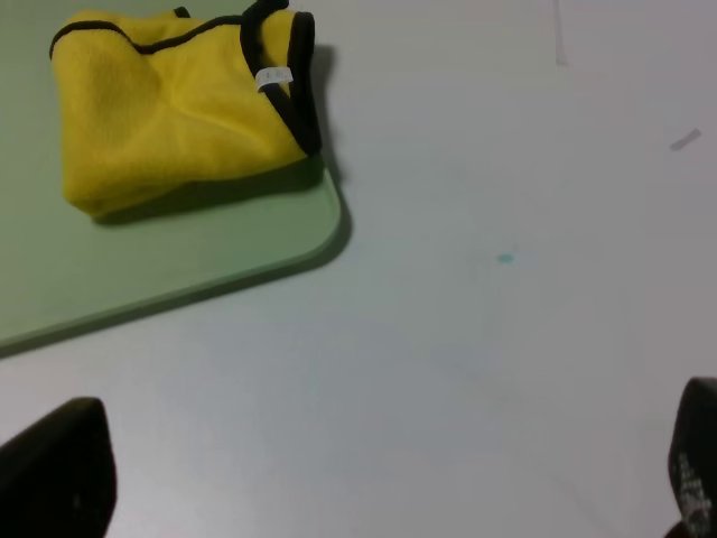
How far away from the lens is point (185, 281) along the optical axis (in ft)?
1.35

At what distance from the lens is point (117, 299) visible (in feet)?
1.34

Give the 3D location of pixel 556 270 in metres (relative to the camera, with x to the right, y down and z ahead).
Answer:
(0.116, 0.003, 0.398)

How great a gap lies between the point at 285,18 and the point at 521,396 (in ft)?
0.91

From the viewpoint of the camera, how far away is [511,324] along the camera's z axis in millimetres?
381

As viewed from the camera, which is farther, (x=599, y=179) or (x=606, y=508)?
(x=599, y=179)

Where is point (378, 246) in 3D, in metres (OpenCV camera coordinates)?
(0.013, -0.012, 0.416)

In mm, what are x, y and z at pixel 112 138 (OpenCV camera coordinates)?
(-144, -75, 404)

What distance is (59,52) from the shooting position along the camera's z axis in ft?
1.39

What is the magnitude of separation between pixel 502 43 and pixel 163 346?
32.1cm

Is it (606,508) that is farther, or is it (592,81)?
(592,81)

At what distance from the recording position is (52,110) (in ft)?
1.63

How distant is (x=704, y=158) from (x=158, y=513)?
0.38 meters

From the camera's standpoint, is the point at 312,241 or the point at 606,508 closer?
the point at 606,508

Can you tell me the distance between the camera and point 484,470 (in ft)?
1.12

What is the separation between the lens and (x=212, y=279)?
0.40 m

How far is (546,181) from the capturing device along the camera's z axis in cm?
43.2

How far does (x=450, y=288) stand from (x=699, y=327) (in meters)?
0.13

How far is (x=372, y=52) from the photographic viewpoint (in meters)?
0.51

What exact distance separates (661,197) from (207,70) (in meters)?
0.29

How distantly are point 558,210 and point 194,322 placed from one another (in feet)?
0.75
